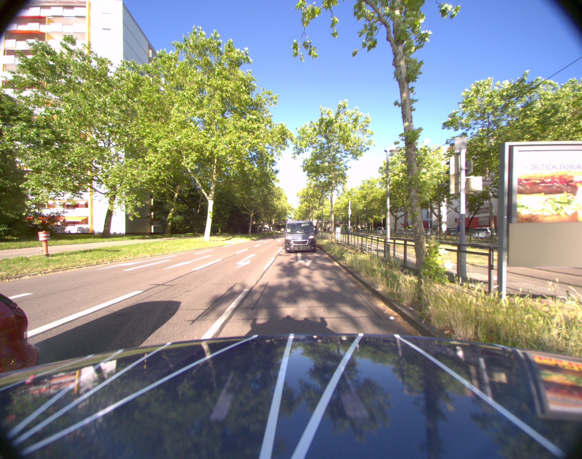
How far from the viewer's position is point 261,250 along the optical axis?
16.8 meters

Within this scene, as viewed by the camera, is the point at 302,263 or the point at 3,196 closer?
the point at 302,263

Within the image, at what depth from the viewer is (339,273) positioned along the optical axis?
7474mm

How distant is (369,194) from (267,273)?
3935 centimetres

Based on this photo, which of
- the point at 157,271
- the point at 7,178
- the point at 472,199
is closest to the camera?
the point at 472,199

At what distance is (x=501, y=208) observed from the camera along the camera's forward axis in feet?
10.7

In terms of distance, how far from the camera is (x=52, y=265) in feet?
29.5

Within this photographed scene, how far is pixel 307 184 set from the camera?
27249 mm

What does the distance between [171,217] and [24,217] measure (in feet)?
56.3

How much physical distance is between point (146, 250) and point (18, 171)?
10.5 meters

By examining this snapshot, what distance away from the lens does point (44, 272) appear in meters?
8.24

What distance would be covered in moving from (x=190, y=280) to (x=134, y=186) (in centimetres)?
1315

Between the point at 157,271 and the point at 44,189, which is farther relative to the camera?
the point at 44,189

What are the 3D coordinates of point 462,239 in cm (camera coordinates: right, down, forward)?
(455, 21, 546)

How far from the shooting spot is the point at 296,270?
8.54 metres

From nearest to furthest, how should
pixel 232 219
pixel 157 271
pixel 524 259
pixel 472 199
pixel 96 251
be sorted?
pixel 524 259 < pixel 472 199 < pixel 157 271 < pixel 96 251 < pixel 232 219

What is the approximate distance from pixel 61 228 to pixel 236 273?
2123 centimetres

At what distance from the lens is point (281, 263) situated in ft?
33.6

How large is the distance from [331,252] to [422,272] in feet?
24.9

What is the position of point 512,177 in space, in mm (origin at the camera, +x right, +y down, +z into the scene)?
(3432, -844, 3180)

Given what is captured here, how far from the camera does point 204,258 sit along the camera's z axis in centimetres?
1318

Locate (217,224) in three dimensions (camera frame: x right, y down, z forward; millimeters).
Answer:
(-16561, -1609, 45300)

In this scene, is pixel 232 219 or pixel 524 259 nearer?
pixel 524 259
